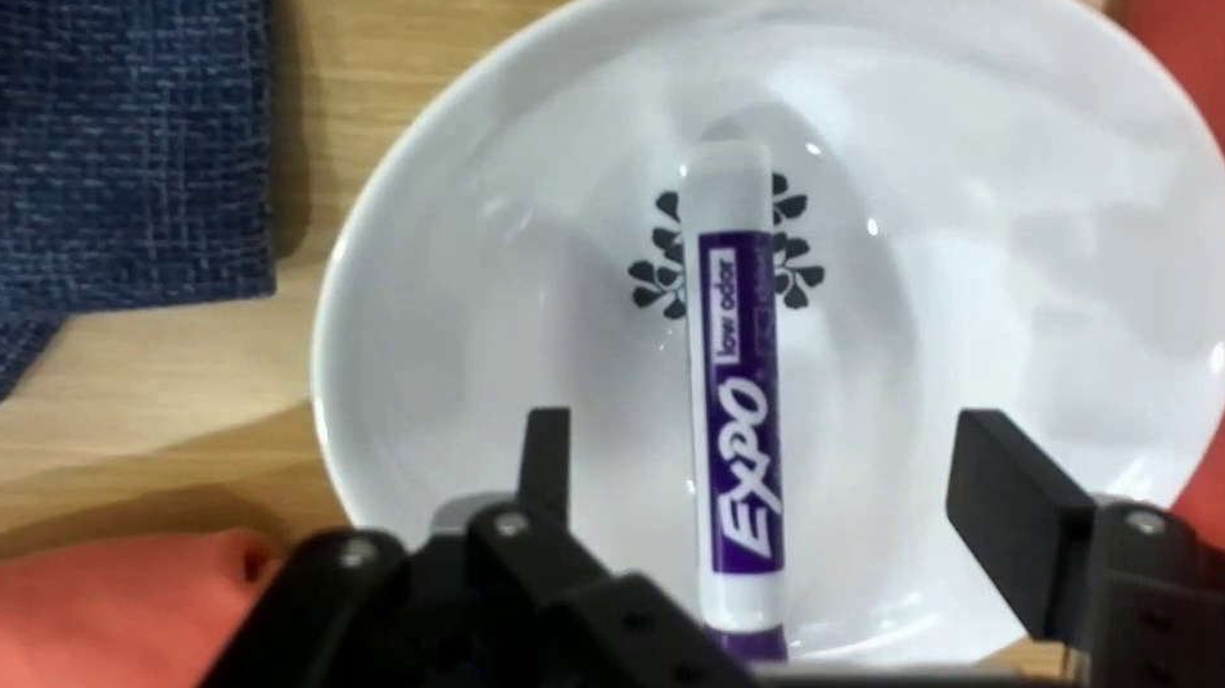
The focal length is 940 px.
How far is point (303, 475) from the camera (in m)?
0.240
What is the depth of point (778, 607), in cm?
18.1
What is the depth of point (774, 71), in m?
0.170
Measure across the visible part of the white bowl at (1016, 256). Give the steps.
Real span ~ 13.7 cm
Edge pixels: (384, 160), (1223, 408)
Span in pixels = sqrt((1223 - 384)**2 + (408 - 160)**2) = 875 px
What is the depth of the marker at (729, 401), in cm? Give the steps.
Real span ~ 1.6 cm
Edge pixels: (692, 403), (777, 400)
Span in pixels = sqrt((777 - 692)**2 + (403 - 400)**2) = 85 px
Distance from the camera = focal length * real span / span in pixels = 940 * 1.6 / 85 = 17.7 cm
